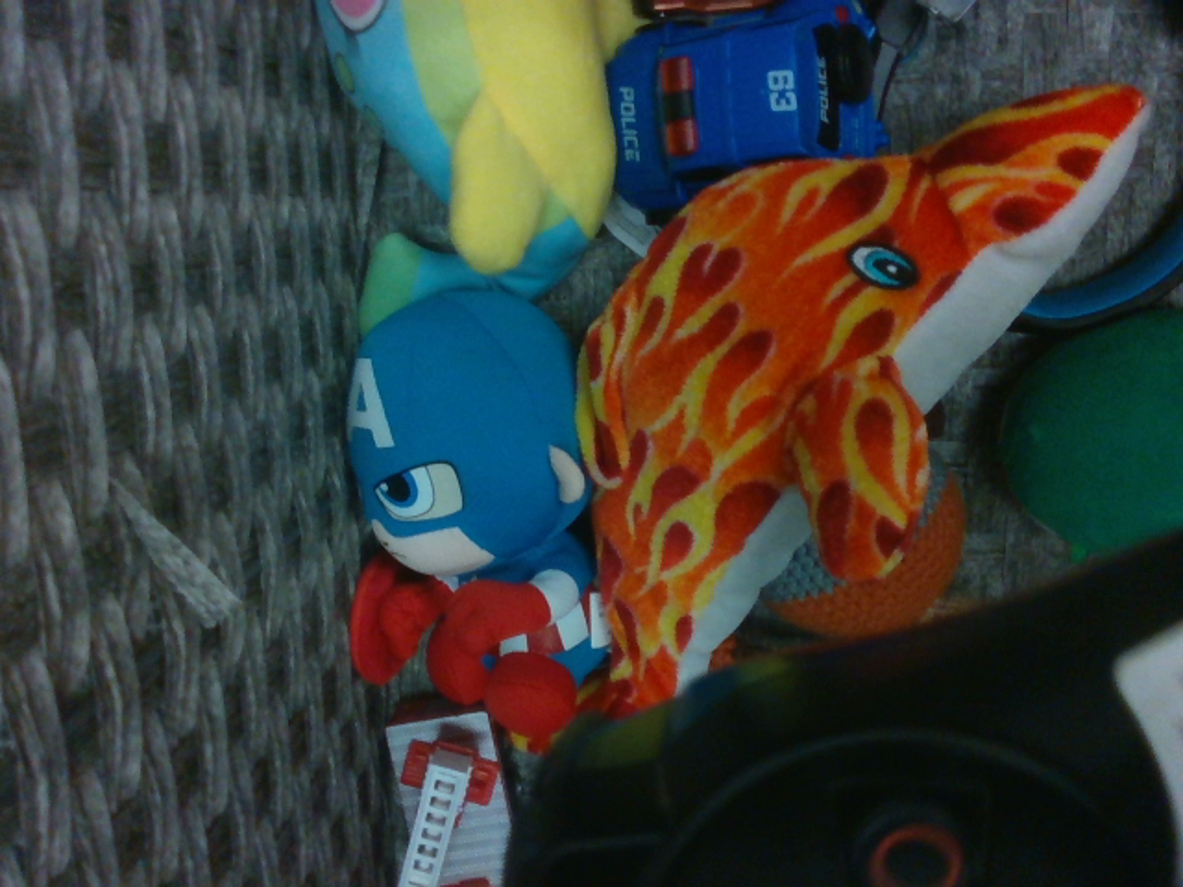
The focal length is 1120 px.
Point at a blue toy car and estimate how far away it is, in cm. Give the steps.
Position in the image: (751, 113)
Edges: (614, 125), (874, 80)
Size in the image = sqrt((874 - 614)^2 + (125 - 80)^2) = 264 px
True size: about 8.4 cm
Distance = focal length * true size / size in the image = 1120 * 8.4 / 264 = 35.6 cm
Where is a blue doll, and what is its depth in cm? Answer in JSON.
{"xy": [463, 416], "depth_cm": 35.6}
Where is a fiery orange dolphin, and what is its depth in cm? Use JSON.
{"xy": [797, 352], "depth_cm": 31.1}
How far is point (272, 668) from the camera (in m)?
0.345
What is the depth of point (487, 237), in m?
0.351
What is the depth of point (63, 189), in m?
0.238
